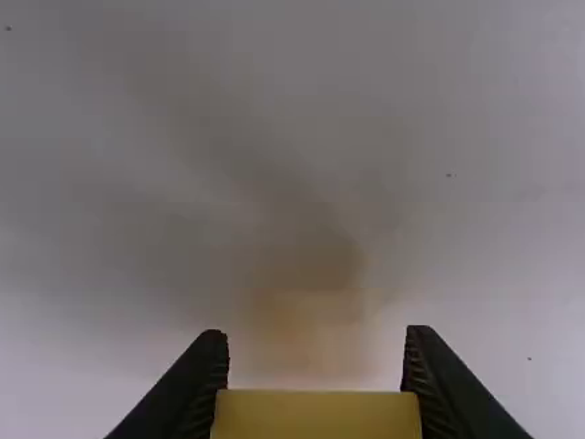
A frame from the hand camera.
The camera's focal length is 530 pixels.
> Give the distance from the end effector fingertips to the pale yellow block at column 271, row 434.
It's 0.8 in.
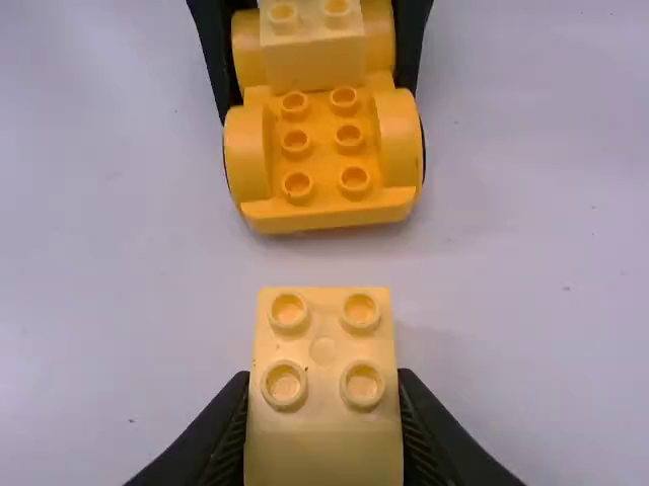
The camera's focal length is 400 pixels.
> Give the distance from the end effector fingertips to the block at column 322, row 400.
It's 0.5 in.
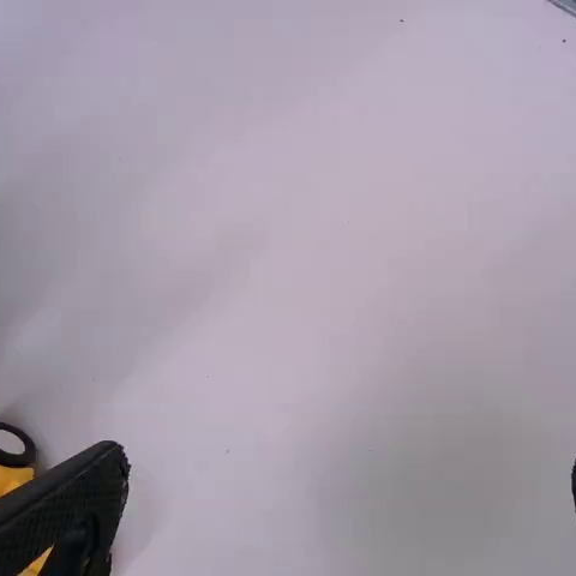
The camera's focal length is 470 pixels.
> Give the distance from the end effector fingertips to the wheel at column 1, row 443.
It's 7.8 in.
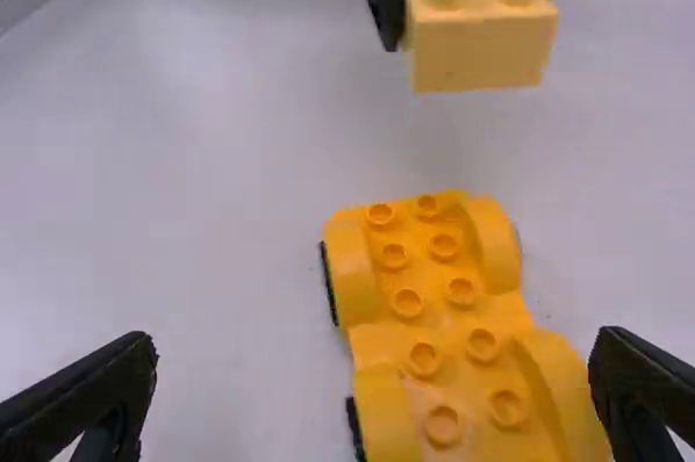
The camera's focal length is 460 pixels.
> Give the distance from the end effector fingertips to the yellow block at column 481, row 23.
It's 2.9 in.
